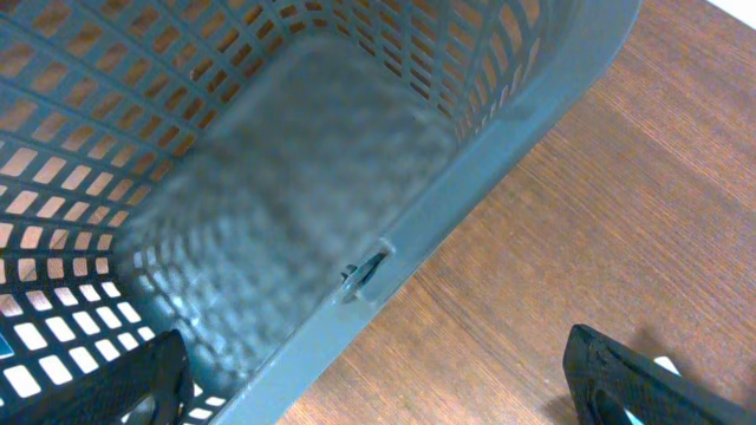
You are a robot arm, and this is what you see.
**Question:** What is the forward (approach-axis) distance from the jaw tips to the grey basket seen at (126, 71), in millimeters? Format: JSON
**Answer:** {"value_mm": 240}

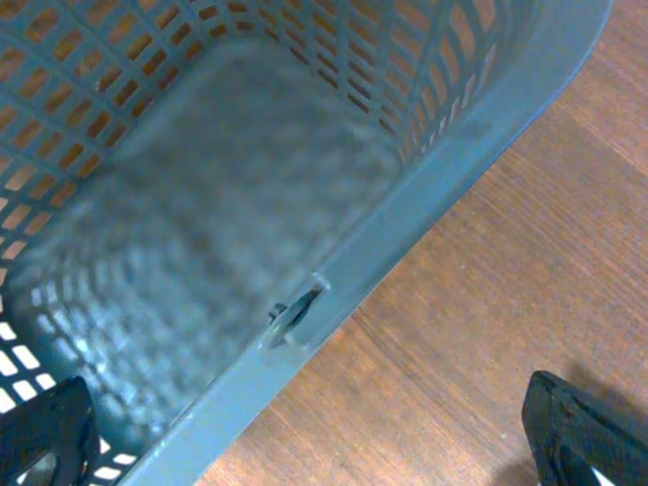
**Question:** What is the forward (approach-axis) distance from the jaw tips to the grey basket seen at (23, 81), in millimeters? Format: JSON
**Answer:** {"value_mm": 239}

